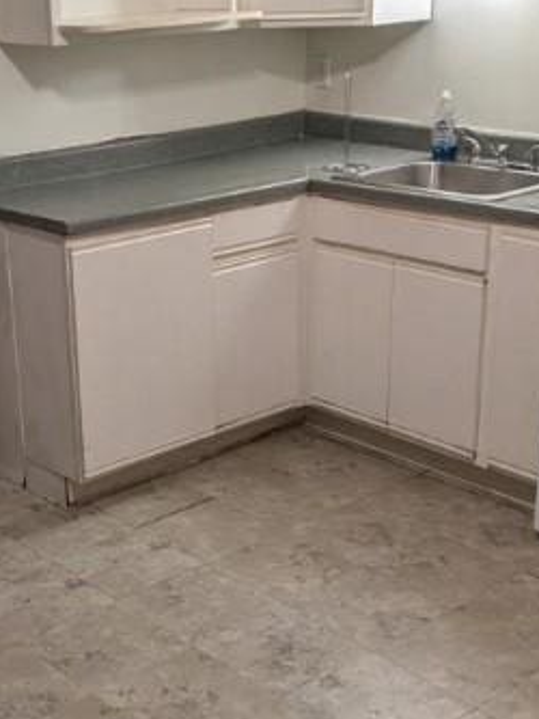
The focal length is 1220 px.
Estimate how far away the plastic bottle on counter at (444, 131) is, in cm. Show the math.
Edge pixels: (445, 90), (444, 162)
Actual size ≈ 24.4 cm
Size in the image = √((445 - 444)² + (162 - 90)²) = 72 px
Depth = focal length × actual size / size in the image = 1220 × 24.4 / 72 = 413.4 cm
